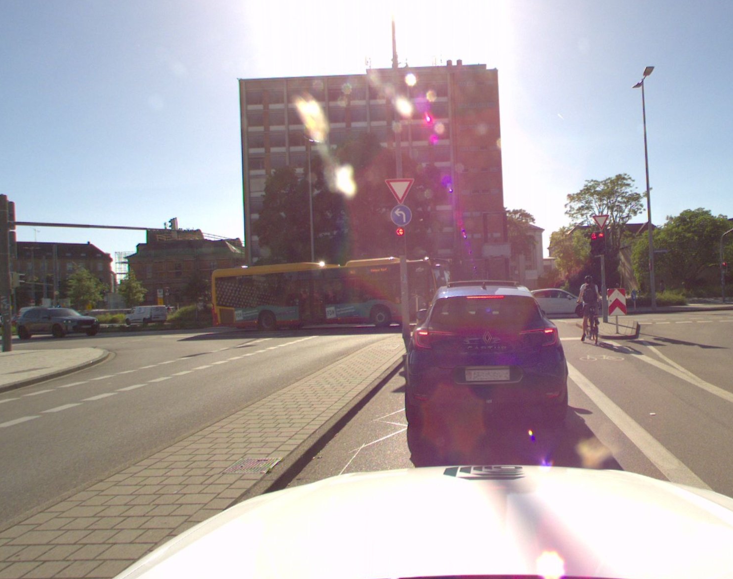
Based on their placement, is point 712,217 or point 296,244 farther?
point 296,244

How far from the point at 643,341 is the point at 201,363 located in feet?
35.8

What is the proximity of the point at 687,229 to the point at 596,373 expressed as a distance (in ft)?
130

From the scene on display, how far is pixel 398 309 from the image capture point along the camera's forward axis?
21.4m

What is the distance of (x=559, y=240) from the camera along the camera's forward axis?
73.2 meters

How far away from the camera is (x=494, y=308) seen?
4877 mm

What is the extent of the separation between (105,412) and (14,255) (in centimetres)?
1929

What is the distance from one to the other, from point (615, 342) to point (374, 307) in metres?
12.4

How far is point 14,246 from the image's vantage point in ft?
77.6

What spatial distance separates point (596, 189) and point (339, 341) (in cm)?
5956

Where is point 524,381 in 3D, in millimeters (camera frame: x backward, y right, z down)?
(-4748, 1625, 943)

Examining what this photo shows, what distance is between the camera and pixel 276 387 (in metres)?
8.13

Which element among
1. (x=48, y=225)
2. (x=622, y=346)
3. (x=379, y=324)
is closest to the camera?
(x=622, y=346)

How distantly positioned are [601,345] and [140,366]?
11377 mm

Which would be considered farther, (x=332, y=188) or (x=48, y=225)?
(x=332, y=188)

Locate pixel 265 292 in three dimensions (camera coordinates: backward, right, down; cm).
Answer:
(-2493, -455, 15)

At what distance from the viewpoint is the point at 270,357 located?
12725 millimetres

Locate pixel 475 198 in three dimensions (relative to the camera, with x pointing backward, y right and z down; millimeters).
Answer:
(-77651, 18182, -14900)

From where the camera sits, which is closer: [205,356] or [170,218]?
[205,356]

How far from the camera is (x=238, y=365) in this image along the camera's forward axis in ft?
38.2

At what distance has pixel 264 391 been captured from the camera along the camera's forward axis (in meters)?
7.98

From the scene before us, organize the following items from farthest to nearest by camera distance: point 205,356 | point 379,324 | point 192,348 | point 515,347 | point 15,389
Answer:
point 379,324
point 192,348
point 205,356
point 15,389
point 515,347

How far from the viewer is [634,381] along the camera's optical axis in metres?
6.70
